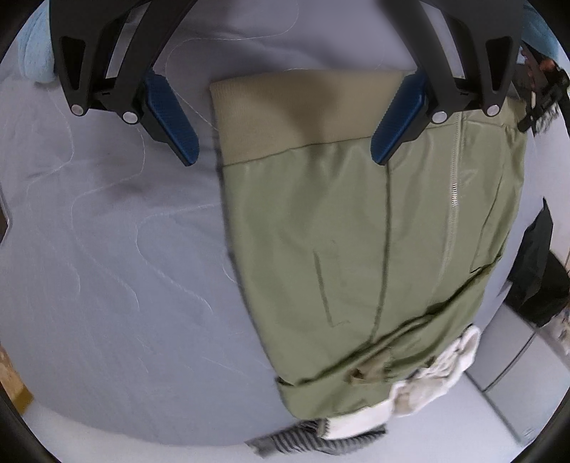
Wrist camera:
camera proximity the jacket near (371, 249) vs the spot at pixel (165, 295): the spot at pixel (165, 295)
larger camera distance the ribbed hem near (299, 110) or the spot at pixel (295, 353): the spot at pixel (295, 353)
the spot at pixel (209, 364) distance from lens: 227 millimetres
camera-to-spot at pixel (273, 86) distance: 124 millimetres
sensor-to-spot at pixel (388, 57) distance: 134 millimetres
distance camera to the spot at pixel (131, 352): 189 millimetres
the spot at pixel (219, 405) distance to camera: 282 millimetres
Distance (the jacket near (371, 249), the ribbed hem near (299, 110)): 143 millimetres
